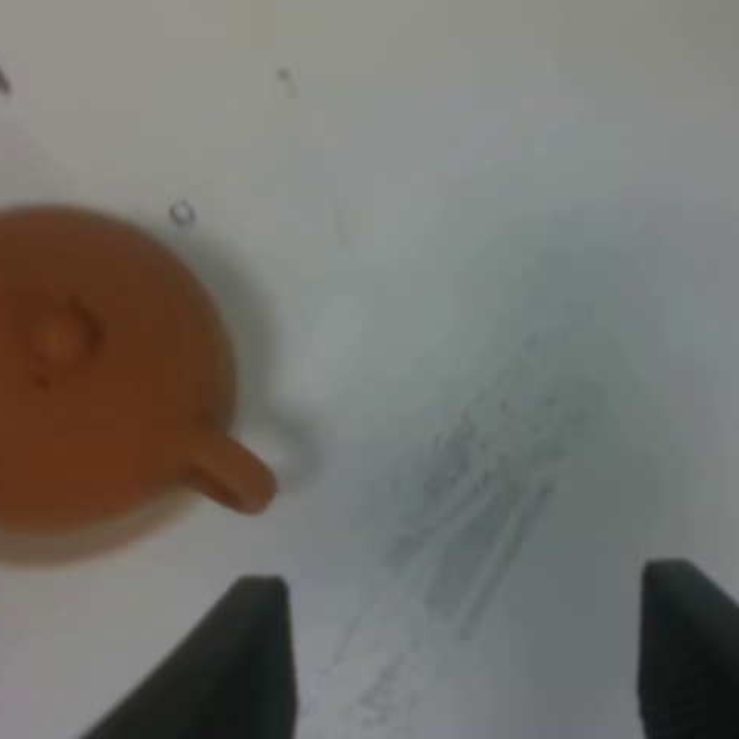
* **lateral correction for the squat reddish-brown clay teapot at <82, 368>:** left
* **fingertip plane to the squat reddish-brown clay teapot at <82, 368> (mm):** 106
